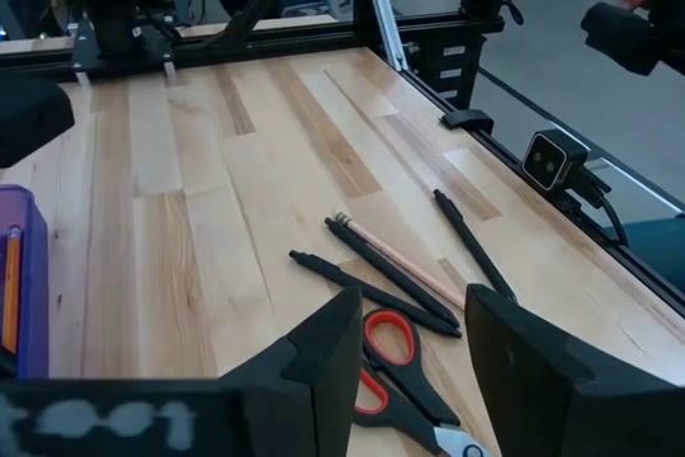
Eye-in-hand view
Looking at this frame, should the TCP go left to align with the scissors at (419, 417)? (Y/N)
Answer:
N
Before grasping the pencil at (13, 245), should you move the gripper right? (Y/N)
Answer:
N
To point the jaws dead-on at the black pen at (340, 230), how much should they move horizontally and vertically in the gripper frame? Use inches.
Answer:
left: 1.8 in / down: 2.4 in
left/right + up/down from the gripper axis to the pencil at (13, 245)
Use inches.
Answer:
left: 11.5 in / down: 2.3 in
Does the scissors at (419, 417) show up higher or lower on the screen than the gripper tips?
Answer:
lower
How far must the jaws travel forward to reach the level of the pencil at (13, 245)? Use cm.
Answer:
~19.0 cm
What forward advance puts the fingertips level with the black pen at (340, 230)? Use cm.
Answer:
~23.0 cm
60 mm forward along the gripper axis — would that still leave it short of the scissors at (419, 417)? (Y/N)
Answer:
Y
